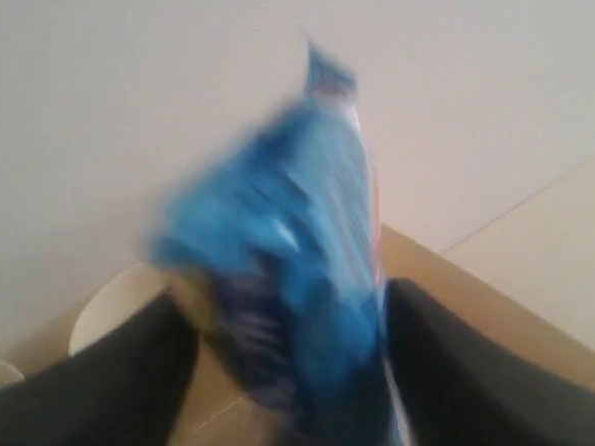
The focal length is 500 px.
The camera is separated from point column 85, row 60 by 9.0 inches.
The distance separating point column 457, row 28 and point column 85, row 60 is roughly 10.5 inches.
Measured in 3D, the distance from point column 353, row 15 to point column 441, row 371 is 10.5 inches.
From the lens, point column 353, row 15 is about 12.0 inches away.
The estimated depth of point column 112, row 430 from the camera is 2.7 inches.
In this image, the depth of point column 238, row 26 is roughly 10.4 inches.
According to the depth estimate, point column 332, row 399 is 4.1 inches from the camera.
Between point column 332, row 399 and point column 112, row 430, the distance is 1.9 inches.
